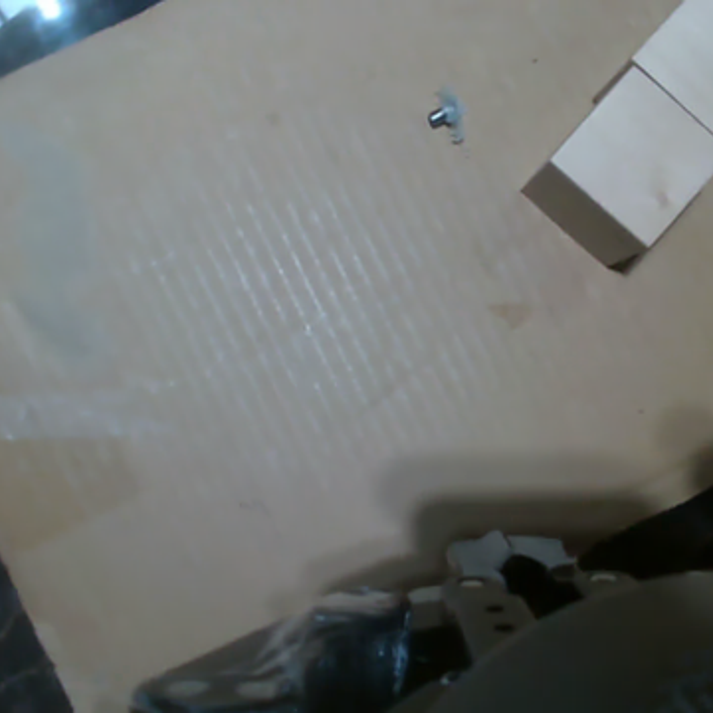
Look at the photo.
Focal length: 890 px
What's the range from the camera to the block at [638, 159]? Use a full sentence.
From the lens, the block at [638, 159] is about 34.0 cm away.

will need to grip the block at [638, 159], how wide is it
Use a full sentence.
To fit around the block at [638, 159], the fingers should spread 6.5 cm.

